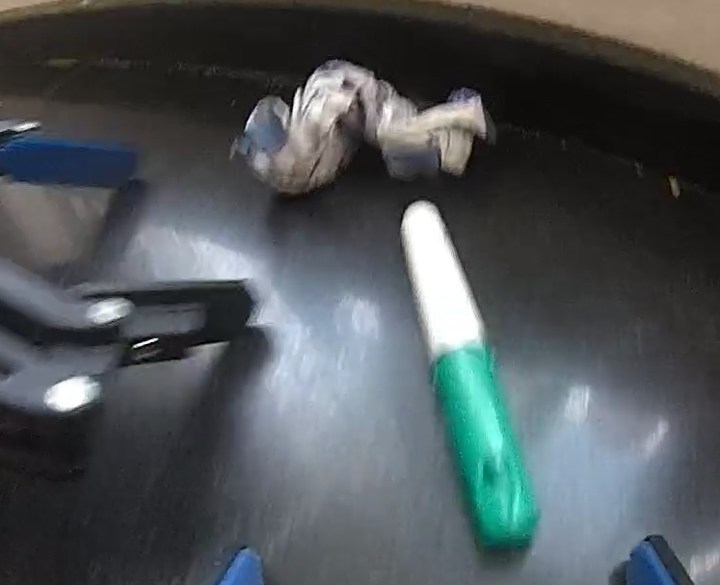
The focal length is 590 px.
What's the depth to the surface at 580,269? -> ~162 millimetres.
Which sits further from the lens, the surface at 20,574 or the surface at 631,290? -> The surface at 631,290.
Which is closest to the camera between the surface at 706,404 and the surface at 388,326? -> The surface at 706,404.
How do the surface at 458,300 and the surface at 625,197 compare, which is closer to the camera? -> The surface at 458,300.
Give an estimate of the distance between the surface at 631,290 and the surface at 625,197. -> ~43 millimetres.
